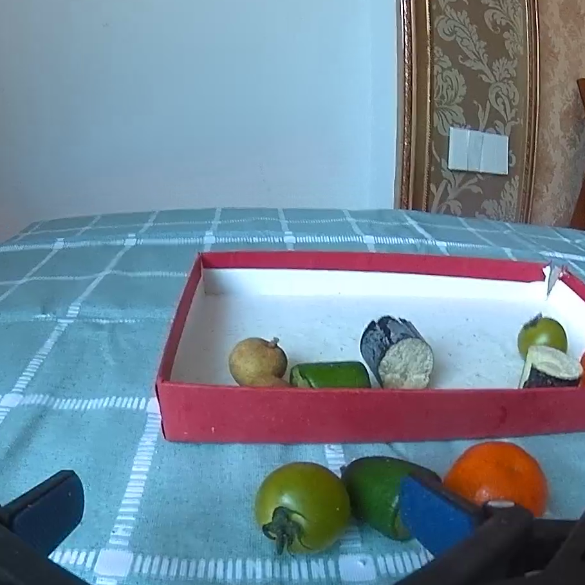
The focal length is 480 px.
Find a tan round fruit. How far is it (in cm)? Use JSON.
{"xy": [258, 361], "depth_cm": 24.8}
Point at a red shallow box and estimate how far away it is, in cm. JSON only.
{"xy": [417, 414], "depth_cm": 21.0}
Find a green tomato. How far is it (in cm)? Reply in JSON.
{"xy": [543, 335], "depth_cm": 26.0}
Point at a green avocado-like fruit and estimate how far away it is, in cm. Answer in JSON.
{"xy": [376, 495], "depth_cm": 16.9}
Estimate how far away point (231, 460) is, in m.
0.219
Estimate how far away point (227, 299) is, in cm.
37.0
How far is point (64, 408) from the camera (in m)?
0.255
